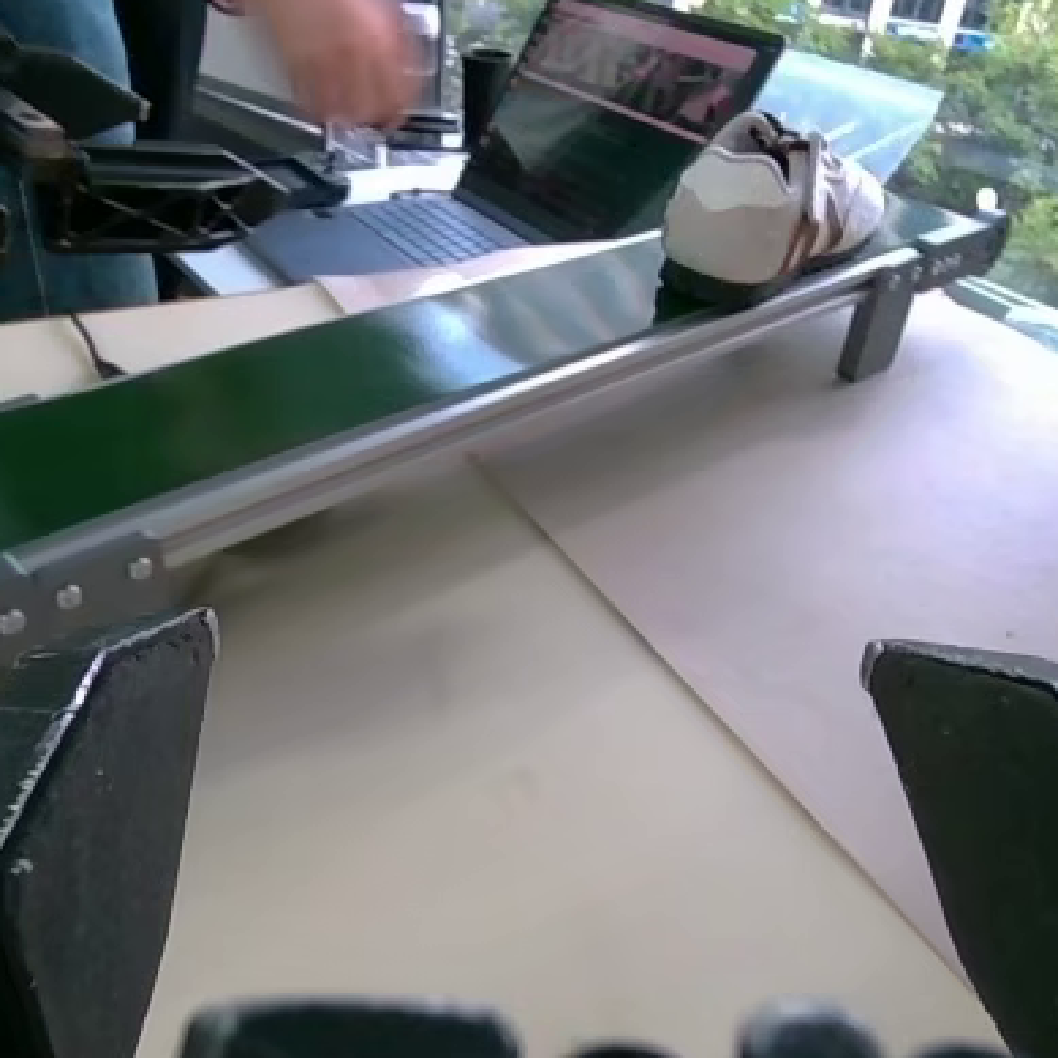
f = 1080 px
Does the white shoe have a width larger than 2 inches?
Yes
